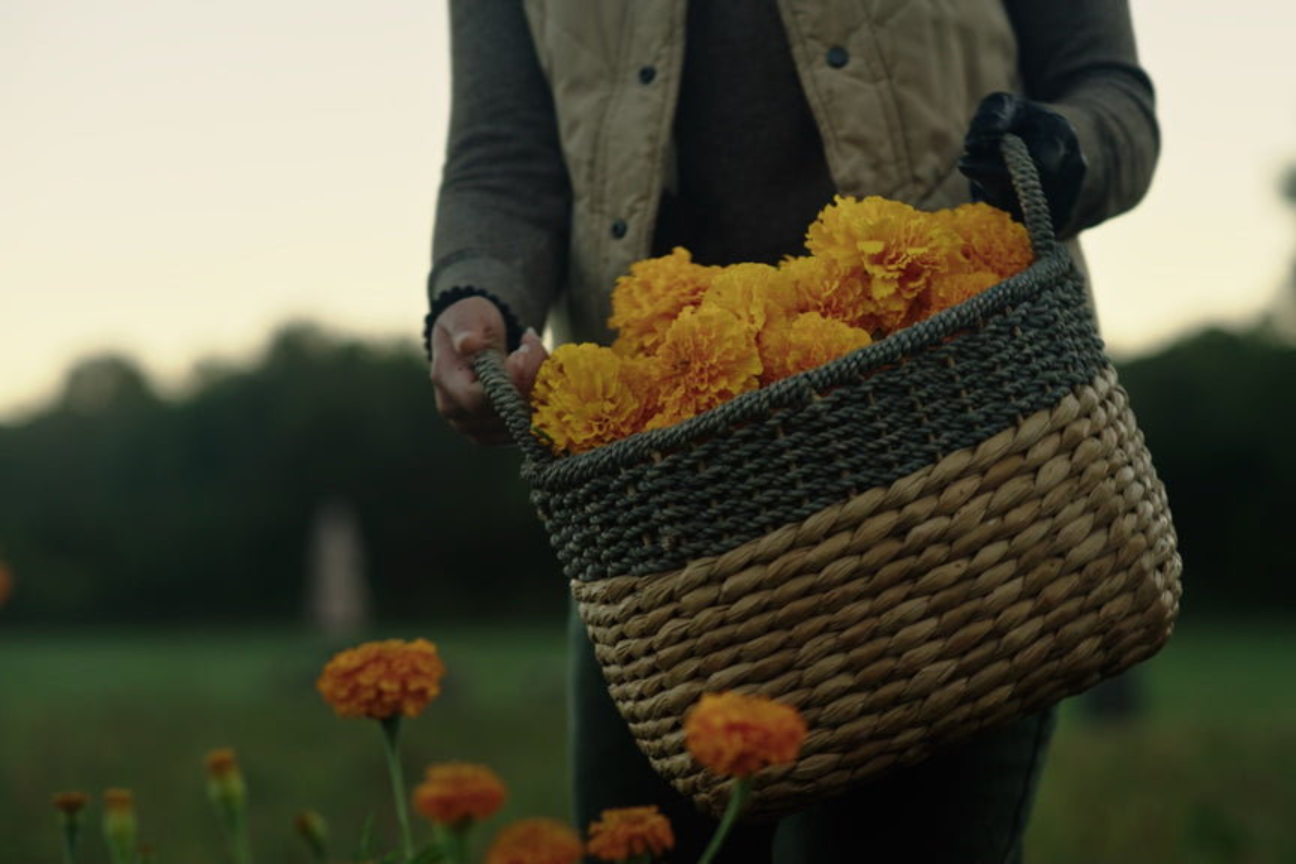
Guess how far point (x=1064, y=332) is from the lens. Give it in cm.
Approx. 127.3 centimeters
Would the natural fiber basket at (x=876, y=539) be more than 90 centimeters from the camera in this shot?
Yes
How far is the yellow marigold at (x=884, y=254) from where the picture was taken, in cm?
Approx. 129.2 centimeters
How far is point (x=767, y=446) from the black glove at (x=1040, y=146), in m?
Approx. 0.311 meters
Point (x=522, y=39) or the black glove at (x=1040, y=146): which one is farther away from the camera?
Point (x=522, y=39)
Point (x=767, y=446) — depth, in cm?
Approx. 120.2 centimeters
